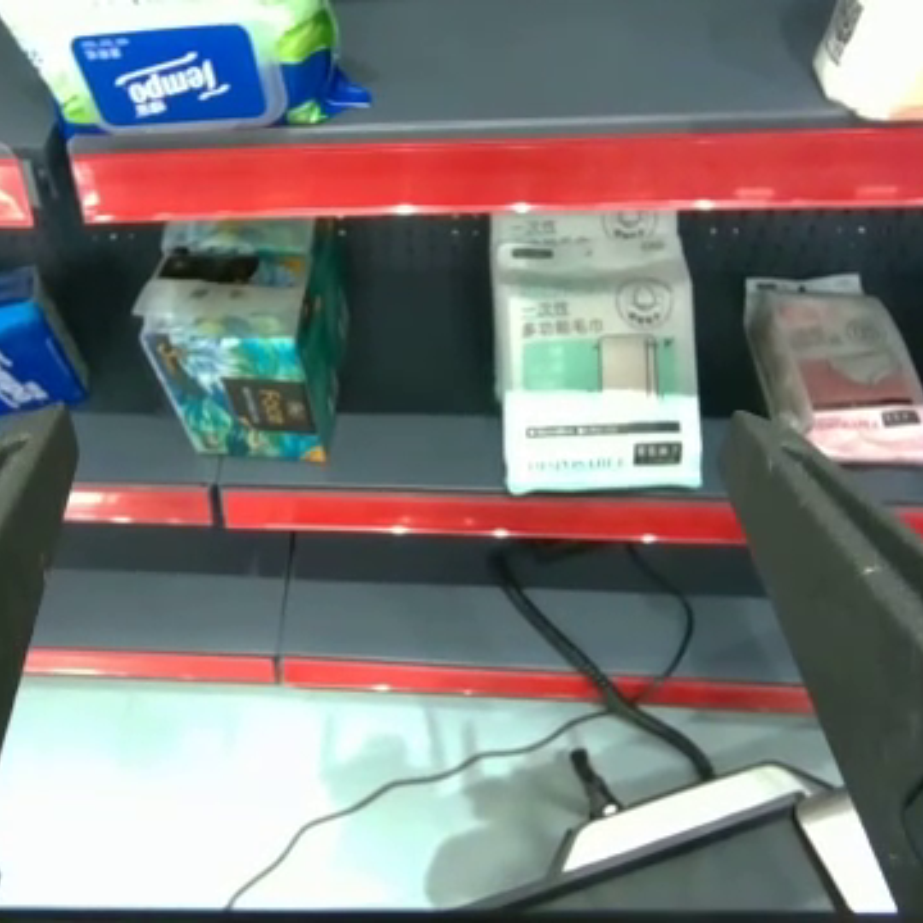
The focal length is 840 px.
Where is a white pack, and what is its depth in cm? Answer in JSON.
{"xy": [839, 380], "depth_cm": 76.9}
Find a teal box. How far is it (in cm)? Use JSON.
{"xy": [242, 337], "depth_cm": 65.5}
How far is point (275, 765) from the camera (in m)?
1.174
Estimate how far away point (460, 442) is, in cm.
80.4
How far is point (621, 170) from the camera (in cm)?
45.4
